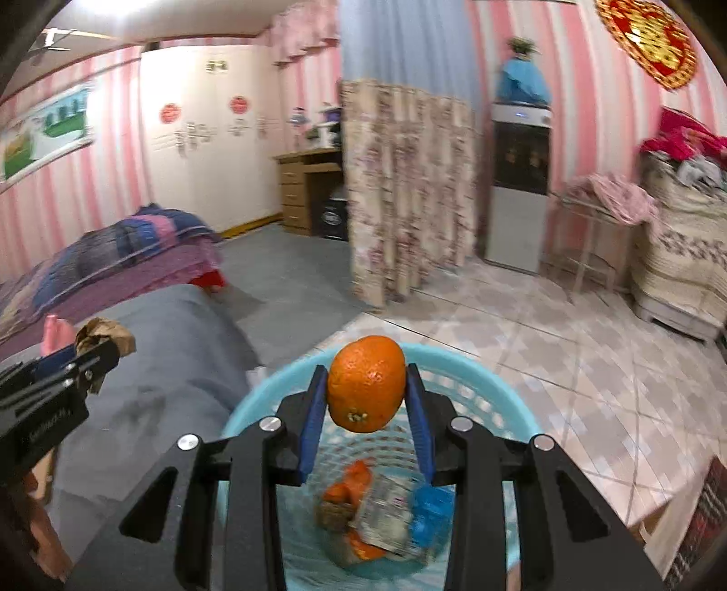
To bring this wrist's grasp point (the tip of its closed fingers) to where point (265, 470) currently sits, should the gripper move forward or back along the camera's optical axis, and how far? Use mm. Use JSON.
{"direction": "back", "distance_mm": 74}

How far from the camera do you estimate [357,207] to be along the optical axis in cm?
101.5

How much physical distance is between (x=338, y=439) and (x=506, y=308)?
1.165 meters

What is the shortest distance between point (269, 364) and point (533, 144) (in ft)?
5.688

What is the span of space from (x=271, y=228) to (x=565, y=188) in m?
2.581

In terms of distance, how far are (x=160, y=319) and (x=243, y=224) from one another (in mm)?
2652

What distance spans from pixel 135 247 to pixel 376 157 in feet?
3.605

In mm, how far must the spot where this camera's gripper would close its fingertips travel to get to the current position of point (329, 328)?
1079

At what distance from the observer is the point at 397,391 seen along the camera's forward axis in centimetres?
10.4

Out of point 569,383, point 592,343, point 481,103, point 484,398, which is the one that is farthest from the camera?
point 481,103

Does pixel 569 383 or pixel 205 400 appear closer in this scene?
pixel 205 400

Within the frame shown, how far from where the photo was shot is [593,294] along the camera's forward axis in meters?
1.254

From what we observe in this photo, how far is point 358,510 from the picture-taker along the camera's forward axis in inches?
10.28

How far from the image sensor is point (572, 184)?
1020 millimetres

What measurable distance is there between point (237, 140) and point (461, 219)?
2352 millimetres

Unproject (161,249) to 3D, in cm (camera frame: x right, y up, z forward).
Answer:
(-91.5, 22.0, 101.0)

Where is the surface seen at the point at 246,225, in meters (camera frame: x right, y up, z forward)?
(-1.247, 0.773, 2.730)

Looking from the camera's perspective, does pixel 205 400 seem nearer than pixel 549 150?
Yes

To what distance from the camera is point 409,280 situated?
128.7cm

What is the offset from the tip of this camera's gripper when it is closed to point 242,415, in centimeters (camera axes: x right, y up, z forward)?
(-10.5, -6.4, 7.9)

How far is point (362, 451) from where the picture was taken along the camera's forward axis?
13.35 inches

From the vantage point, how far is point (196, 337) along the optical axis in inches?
13.13

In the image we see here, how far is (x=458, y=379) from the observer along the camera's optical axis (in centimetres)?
25.8

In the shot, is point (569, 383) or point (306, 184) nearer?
point (569, 383)

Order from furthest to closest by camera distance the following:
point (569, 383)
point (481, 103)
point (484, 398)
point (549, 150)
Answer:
point (481, 103), point (549, 150), point (569, 383), point (484, 398)

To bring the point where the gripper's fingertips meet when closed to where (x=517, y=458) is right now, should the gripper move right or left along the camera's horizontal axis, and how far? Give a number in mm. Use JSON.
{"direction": "right", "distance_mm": 43}

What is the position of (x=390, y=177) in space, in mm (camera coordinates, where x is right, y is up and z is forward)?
(98, 456, 991)
